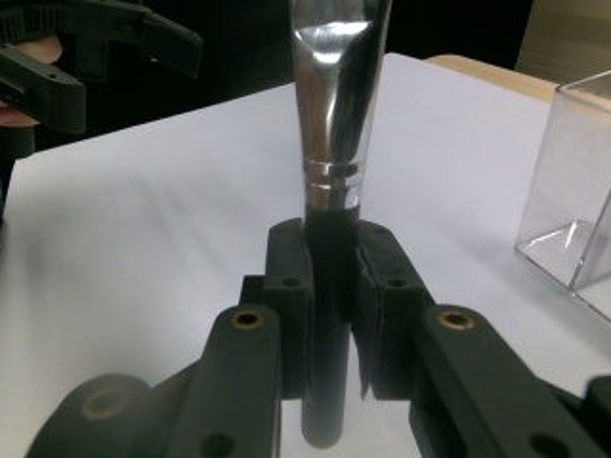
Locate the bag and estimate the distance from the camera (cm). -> No bag in view.
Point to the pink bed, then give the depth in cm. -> Pink bed not found.
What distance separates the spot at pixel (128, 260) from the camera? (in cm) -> 28.7cm.
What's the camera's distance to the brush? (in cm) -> 6.6cm.
